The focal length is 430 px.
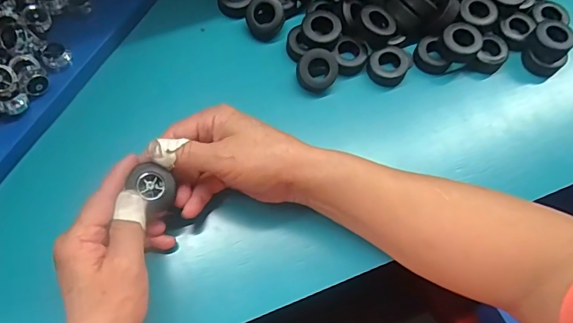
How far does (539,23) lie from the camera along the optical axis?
0.461 metres

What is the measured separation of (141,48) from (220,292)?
0.831ft

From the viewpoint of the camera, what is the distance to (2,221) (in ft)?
1.207

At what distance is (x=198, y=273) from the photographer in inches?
13.70

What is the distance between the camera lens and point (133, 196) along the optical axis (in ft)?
0.992

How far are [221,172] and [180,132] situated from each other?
55mm

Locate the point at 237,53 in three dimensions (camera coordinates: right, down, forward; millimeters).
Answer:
(-51, -110, 447)

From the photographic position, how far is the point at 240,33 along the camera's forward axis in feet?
1.471

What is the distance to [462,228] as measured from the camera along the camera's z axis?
309 mm

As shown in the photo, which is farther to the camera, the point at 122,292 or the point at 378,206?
the point at 378,206

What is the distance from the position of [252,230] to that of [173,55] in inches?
7.98

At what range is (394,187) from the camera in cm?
31.7

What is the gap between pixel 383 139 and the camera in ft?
1.401

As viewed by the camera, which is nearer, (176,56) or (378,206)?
(378,206)

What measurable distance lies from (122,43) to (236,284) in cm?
26.1

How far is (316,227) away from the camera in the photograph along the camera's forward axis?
0.366 meters

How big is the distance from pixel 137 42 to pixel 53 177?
15.6 cm

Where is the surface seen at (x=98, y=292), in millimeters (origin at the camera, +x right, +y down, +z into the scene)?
(-121, 84, 266)

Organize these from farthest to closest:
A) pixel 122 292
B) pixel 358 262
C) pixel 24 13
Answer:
1. pixel 24 13
2. pixel 358 262
3. pixel 122 292

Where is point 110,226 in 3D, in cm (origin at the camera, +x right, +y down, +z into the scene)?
(-12.5, 4.6, 29.7)

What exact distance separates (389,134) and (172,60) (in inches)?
9.08

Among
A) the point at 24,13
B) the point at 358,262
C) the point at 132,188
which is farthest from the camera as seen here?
the point at 24,13

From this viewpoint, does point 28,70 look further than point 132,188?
Yes
